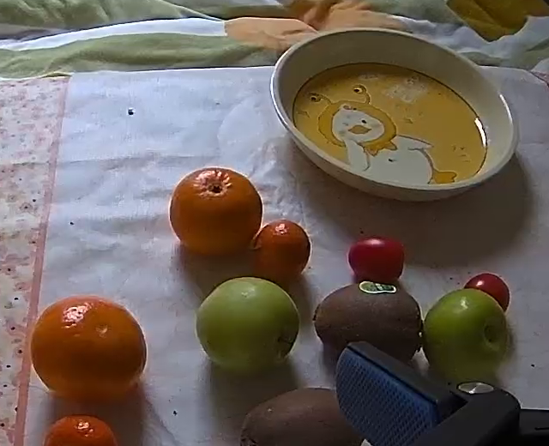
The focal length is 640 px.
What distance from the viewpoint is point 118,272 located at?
401 mm

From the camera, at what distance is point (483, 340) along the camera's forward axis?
13.50 inches

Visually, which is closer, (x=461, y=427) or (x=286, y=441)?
(x=461, y=427)

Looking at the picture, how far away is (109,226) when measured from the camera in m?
0.425

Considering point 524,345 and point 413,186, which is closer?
point 524,345

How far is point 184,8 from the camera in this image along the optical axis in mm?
950

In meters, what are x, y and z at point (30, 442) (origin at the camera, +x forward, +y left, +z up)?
(0.319, 0.129, -0.123)

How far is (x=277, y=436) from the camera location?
0.306 m

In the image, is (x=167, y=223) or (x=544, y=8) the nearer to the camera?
(x=167, y=223)

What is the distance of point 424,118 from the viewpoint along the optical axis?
523 millimetres

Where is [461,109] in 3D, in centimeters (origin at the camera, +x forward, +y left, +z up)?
(53.2, -16.5, 9.5)

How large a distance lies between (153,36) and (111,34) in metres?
0.065

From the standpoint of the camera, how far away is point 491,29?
0.969 m

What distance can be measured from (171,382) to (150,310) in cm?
5.2

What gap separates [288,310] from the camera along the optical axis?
0.349m

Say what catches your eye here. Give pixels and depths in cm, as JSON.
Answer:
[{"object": "white cloth", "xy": [141, 143], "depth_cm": 48.4}, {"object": "empty cream bowl", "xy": [394, 126], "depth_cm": 51.3}]

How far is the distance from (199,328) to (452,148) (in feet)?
0.878

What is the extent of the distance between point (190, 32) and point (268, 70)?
0.363 meters
